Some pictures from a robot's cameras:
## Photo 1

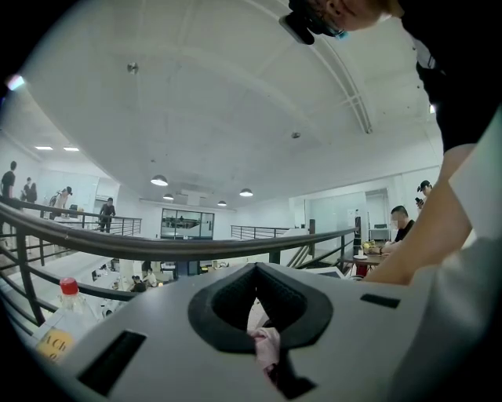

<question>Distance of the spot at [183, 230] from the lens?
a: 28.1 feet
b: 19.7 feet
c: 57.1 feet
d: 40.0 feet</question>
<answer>b: 19.7 feet</answer>
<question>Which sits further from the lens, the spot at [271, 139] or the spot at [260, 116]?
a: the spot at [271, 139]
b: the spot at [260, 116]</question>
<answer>a: the spot at [271, 139]</answer>
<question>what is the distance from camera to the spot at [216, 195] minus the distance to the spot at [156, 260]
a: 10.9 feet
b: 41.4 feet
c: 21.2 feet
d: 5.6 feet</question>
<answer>c: 21.2 feet</answer>
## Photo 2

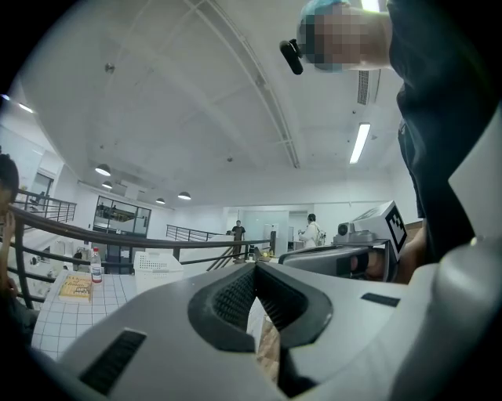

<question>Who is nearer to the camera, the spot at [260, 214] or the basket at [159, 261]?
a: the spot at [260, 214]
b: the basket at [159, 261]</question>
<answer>b: the basket at [159, 261]</answer>
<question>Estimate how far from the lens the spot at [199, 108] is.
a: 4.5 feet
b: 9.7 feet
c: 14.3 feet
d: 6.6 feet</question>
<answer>d: 6.6 feet</answer>
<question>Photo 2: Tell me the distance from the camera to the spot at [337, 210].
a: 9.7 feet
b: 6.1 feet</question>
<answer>a: 9.7 feet</answer>
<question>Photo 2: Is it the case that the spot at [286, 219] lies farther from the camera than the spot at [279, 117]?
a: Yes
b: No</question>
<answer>a: Yes</answer>
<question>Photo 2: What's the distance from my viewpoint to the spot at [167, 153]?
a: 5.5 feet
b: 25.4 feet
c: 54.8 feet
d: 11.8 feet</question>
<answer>d: 11.8 feet</answer>
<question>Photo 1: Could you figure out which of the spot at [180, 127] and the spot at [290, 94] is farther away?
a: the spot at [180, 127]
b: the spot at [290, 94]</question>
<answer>a: the spot at [180, 127]</answer>
